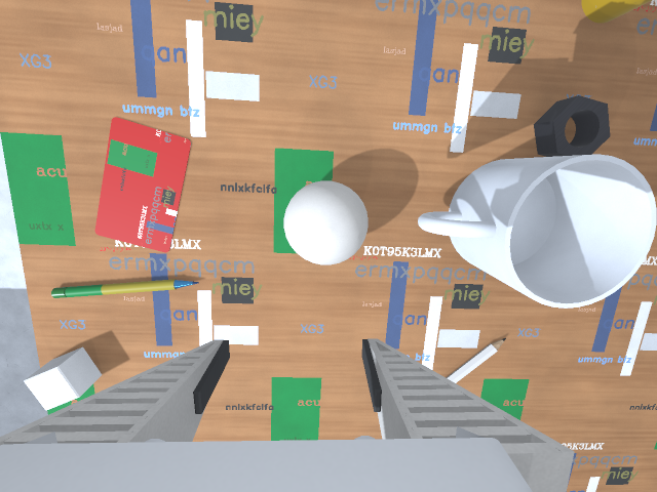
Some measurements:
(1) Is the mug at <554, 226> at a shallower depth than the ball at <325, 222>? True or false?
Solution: false
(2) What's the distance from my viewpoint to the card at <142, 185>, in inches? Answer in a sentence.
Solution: The range from the camera to the card at <142, 185> is 9.2 inches.
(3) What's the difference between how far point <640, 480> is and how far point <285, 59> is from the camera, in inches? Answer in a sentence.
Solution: Depth-wise, point <640, 480> exceeds point <285, 59> by 4.3 inches.
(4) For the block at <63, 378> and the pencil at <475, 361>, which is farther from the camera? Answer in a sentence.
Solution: Of the block at <63, 378> and the pencil at <475, 361>, the camera is farther from the pencil.
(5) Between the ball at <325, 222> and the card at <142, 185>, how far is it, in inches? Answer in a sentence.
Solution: The card at <142, 185> and the ball at <325, 222> sit about 5.6 inches from each other.
